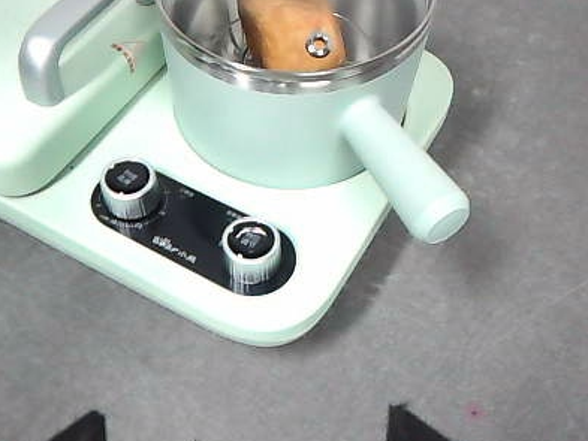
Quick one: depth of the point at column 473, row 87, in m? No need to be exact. 0.56 meters
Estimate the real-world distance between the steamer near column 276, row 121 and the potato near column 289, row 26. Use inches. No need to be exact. 2 inches
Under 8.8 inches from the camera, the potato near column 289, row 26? No
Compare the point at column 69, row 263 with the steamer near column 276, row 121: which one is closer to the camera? The steamer near column 276, row 121
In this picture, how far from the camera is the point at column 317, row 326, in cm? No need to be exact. 43 centimeters
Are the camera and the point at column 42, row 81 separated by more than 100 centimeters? No
